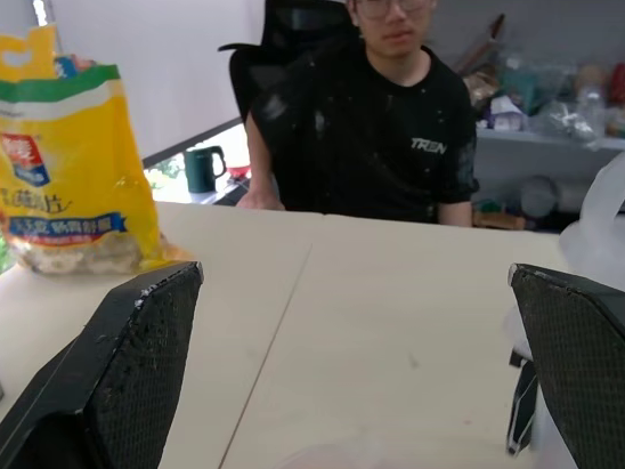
From the camera's viewpoint, the closer of pixel (266, 371) and pixel (359, 42) is pixel (266, 371).
Pixel (10, 134) lies at roughly 0.461 m from the camera.
Given pixel (622, 185) and pixel (266, 166), the farther one from the lens is pixel (266, 166).
Between pixel (530, 118) and pixel (443, 213), the one that lies farther from the camera is pixel (530, 118).
